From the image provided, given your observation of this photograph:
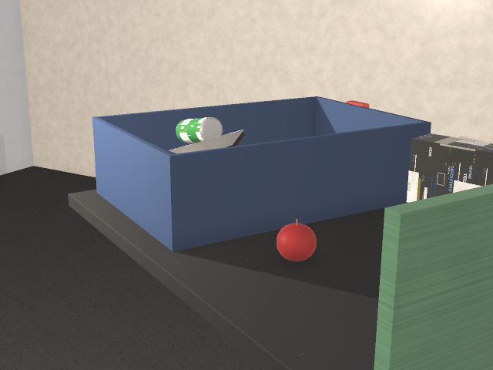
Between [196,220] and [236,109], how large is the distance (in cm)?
50.8

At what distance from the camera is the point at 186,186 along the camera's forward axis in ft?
3.746

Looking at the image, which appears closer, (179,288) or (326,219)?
(179,288)

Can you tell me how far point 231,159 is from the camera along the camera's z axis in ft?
3.858

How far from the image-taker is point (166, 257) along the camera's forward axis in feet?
3.717

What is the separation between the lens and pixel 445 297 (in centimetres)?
65.4

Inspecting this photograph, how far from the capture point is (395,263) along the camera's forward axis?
60.5 cm

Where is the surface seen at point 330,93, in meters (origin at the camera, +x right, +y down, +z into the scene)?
(0.493, -0.533, 3.913)

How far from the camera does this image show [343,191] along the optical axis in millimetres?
1328

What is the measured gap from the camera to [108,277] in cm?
330.1

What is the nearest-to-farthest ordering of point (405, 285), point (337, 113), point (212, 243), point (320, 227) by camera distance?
point (405, 285), point (212, 243), point (320, 227), point (337, 113)

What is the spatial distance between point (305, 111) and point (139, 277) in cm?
184.9

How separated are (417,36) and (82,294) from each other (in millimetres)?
2174

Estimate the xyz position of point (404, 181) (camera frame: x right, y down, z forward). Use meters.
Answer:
(0.331, -0.007, 1.409)

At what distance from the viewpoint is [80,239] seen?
380.2cm

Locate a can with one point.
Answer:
(199,129)

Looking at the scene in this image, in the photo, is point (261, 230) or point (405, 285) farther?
point (261, 230)

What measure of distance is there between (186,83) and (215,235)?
331.9cm
